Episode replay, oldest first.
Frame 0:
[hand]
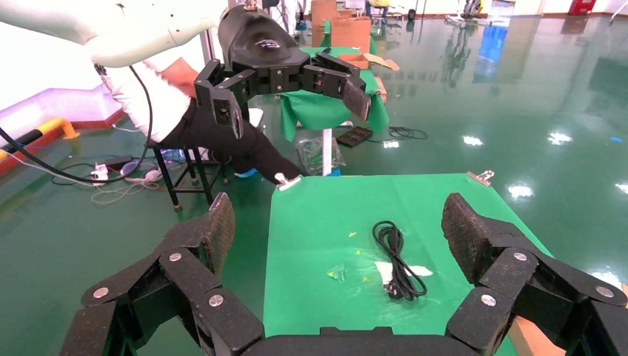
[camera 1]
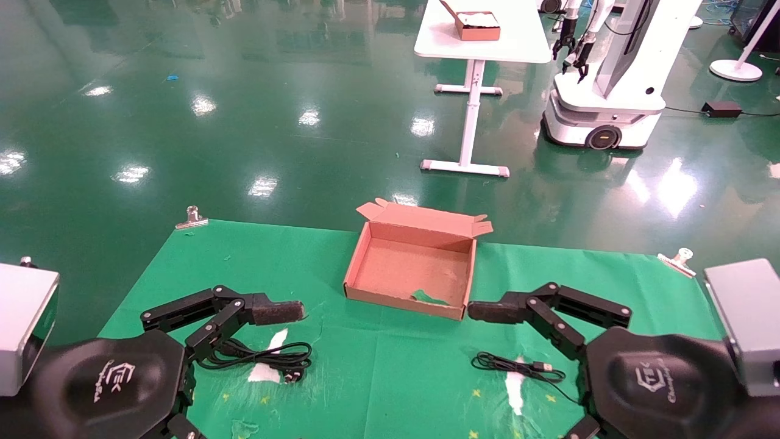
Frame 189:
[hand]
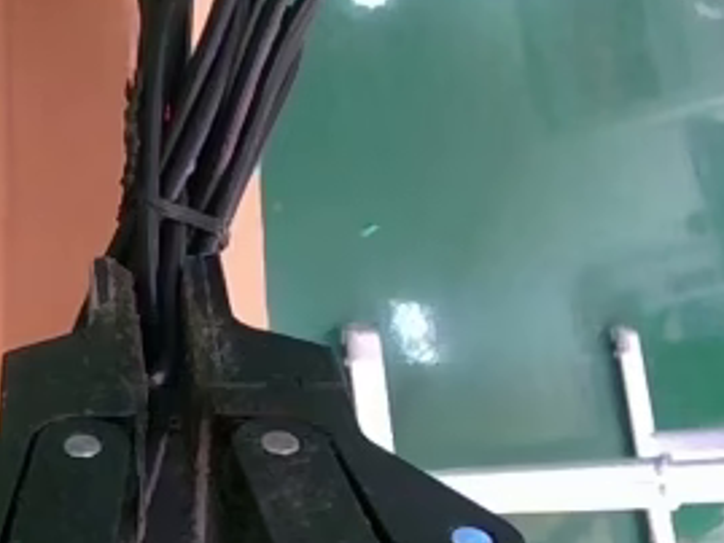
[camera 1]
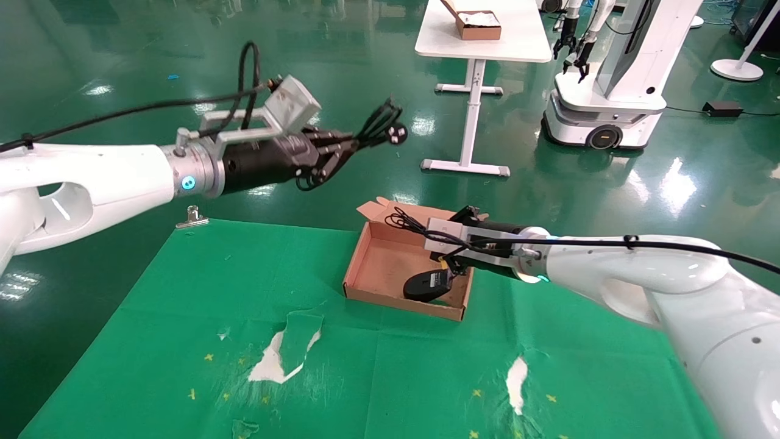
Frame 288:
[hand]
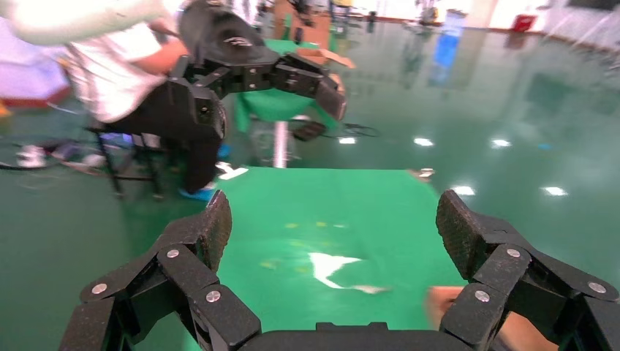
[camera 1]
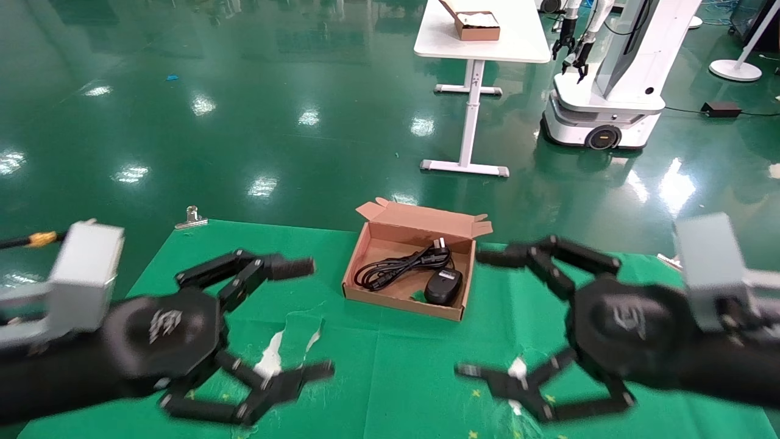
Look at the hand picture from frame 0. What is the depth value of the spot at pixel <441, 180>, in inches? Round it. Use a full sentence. Along the camera's viewing axis, the spot at pixel <441, 180> is 35 in out.
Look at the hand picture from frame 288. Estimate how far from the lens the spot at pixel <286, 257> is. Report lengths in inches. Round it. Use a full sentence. The distance between the lens and the spot at pixel <286, 257> is 25 in.
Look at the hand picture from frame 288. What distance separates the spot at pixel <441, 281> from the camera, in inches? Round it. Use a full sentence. The spot at pixel <441, 281> has a depth from the camera of 25 in.
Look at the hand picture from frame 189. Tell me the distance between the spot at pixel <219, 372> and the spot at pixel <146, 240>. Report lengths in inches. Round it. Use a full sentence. The straight-line distance between the spot at pixel <219, 372> and the spot at pixel <146, 240> is 1 in.
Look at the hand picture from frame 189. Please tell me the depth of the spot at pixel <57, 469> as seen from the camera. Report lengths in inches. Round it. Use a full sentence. The spot at pixel <57, 469> lies at roughly 4 in from the camera.
